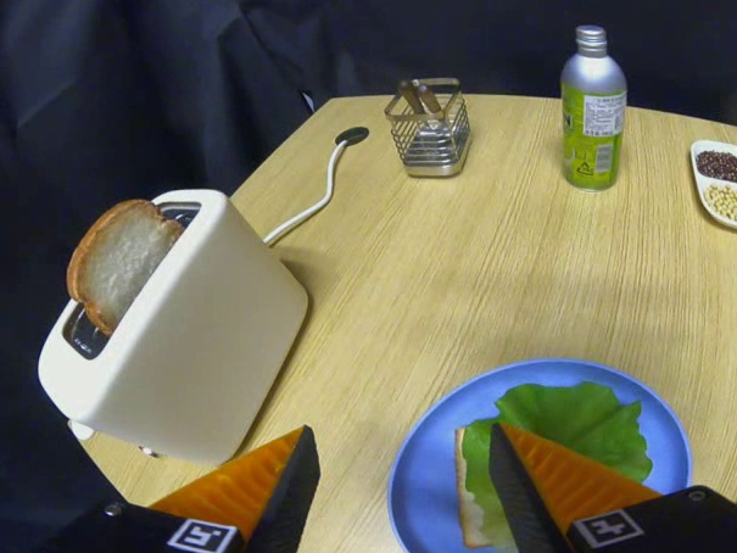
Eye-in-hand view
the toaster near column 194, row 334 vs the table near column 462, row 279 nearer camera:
The toaster
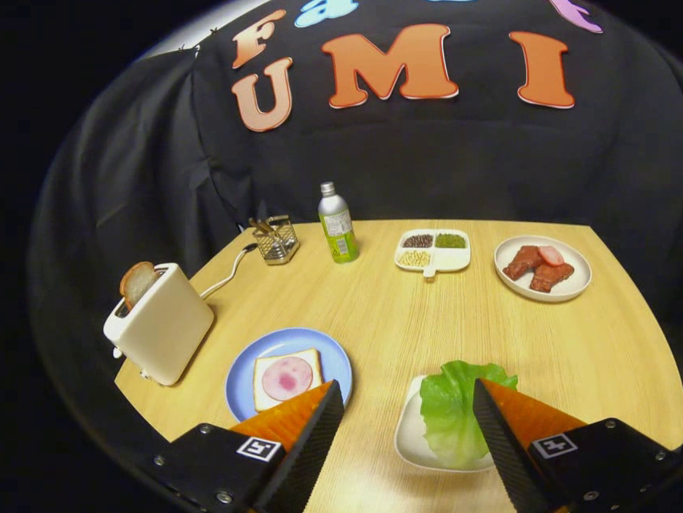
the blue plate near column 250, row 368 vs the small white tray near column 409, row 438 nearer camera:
The small white tray
